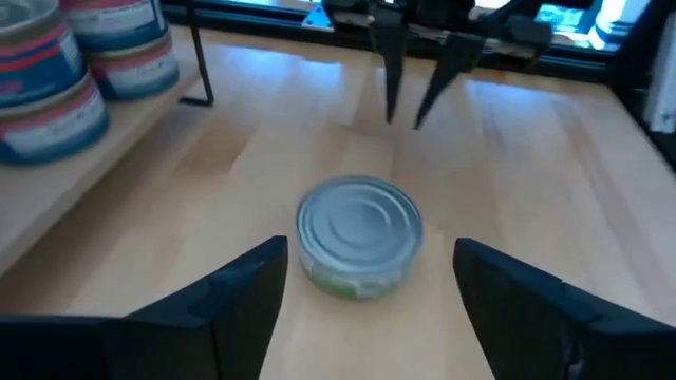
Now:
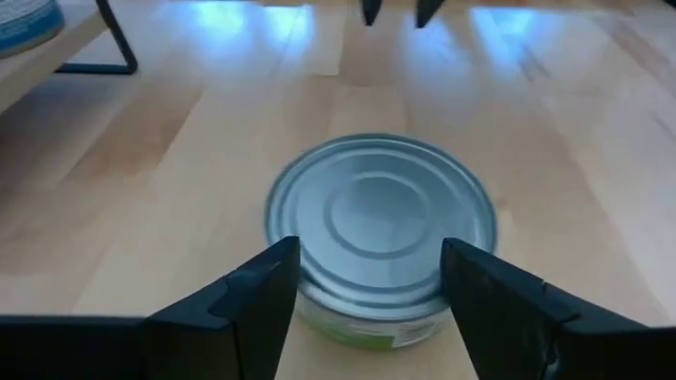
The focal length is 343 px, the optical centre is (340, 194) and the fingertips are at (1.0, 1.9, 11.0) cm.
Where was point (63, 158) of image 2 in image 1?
[168, 161]
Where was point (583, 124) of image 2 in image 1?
[513, 180]
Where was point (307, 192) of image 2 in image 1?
[320, 207]
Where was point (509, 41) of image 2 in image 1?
[482, 110]
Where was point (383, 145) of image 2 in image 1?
[370, 183]
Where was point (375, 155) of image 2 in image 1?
[364, 189]
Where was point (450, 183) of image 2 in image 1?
[405, 213]
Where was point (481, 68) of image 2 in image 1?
[457, 129]
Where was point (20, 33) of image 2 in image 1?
[158, 85]
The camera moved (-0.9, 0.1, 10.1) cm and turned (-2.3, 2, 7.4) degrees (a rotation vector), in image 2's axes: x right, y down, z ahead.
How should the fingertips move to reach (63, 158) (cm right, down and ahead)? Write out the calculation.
Same point in image 1: (168, 161)
Lens distortion: small
Without the rotation = (168, 161) rotated by (2.3, -2, -7.4) degrees = (148, 170)
Disparity in x = 148 - 63 = 85 px
Pixels from centre = 148 - 340 = -192 px
Depth = (focal length × move right - pixels from centre × move ahead) / disparity = (343 × (-0.9) - (-192) × 10.1) / 85 = (-308.7 - (-1939.2)) / 85 = 1630.5 / 85 = 19.2 cm
Right of the camera ≈ -15.7 cm
Down from the camera ≈ -2.0 cm
From the fingertips = (right, down, depth) - fingertips = (-15.7, -2.0, 19.2) - (1.0, 1.9, 11.0) = (-16.7, -3.9, 8.2) cm
Between the fingers? no
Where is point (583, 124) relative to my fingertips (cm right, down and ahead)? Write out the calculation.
Same point in image 1: (513, 180)
Lens distortion: small
Without the rotation = (513, 180) rotated by (2.3, -2, -7.4) degrees = (495, 145)
Disparity in x = 495 - 583 = -88 px
Pixels from centre = 495 - 340 = 155 px
Depth = (focal length × move right - pixels from centre × move ahead) / disparity = (343 × (-0.9) - 155 × 10.1) / (-88) = (-308.7 - 1565.5) / (-88) = -1874.2 / (-88) = 21.3 cm
Right of the camera ≈ 15.2 cm
Down from the camera ≈ -4.5 cm
From the fingertips = (right, down, depth) - fingertips = (15.2, -4.5, 21.3) - (1.0, 1.9, 11.0) = (14.2, -6.4, 10.3) cm
Between the fingers? no
